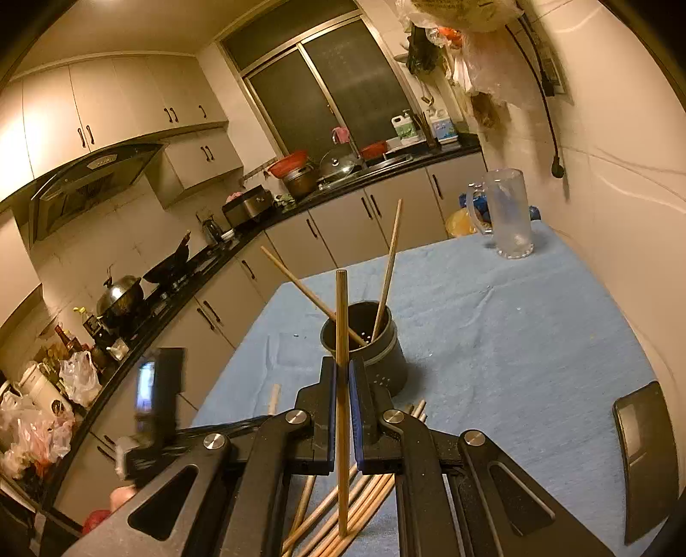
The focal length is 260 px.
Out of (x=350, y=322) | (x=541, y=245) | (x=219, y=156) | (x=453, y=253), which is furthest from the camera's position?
(x=219, y=156)

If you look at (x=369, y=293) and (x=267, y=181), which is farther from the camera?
(x=267, y=181)

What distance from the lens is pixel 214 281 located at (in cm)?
125.9

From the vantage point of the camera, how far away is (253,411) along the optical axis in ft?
1.28

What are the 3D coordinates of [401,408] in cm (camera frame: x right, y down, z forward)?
(7.8, 13.6, 29.7)

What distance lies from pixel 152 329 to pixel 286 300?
694mm

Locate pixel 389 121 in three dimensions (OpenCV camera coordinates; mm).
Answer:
(368, -1252, 1566)

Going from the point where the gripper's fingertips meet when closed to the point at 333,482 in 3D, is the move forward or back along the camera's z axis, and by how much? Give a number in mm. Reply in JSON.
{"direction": "forward", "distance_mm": 116}

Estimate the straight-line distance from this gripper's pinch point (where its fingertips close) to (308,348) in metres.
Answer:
0.35

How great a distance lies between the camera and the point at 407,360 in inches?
14.01

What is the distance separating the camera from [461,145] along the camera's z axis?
1244 millimetres

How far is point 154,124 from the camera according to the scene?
1.08m

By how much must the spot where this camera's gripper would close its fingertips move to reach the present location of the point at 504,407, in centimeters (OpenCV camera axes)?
(18.2, 8.5, 10.1)

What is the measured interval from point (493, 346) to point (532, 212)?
2.370ft

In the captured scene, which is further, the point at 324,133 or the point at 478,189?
the point at 324,133

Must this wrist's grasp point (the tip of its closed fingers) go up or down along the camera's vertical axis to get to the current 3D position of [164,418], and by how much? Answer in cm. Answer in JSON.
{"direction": "down", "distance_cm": 5.0}

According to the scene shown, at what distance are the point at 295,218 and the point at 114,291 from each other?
3.827 ft

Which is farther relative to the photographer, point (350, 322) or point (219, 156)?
point (219, 156)

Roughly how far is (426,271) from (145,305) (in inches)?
51.78

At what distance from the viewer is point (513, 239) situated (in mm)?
400

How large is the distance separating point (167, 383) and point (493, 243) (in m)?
0.59

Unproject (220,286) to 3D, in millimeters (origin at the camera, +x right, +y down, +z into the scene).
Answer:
(-620, -54, 1290)

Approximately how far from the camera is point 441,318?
1.282ft

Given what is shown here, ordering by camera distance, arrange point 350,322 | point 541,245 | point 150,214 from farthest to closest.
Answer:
1. point 150,214
2. point 541,245
3. point 350,322

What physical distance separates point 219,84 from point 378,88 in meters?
1.33

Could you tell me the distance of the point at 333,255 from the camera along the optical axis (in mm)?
1734

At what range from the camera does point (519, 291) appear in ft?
1.15
